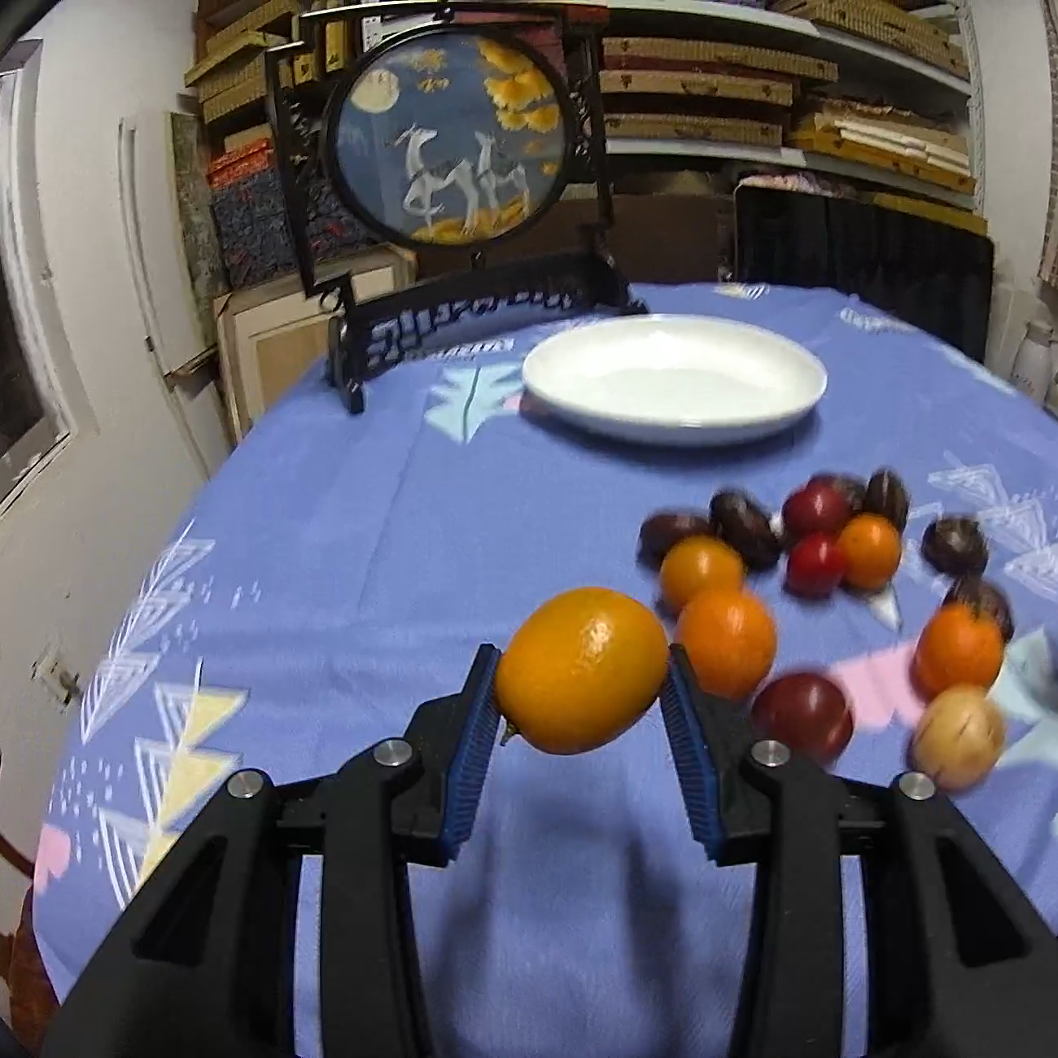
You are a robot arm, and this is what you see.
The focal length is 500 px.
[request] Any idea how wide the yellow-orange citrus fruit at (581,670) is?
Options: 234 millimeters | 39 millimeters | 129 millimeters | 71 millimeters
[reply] 39 millimeters
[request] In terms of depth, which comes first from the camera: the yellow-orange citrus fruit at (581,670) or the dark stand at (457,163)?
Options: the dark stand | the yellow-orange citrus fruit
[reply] the yellow-orange citrus fruit
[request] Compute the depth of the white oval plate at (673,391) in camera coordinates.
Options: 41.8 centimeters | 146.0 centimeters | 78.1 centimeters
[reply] 41.8 centimeters
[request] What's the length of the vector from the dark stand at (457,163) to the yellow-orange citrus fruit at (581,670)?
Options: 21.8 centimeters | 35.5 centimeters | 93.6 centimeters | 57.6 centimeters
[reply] 57.6 centimeters
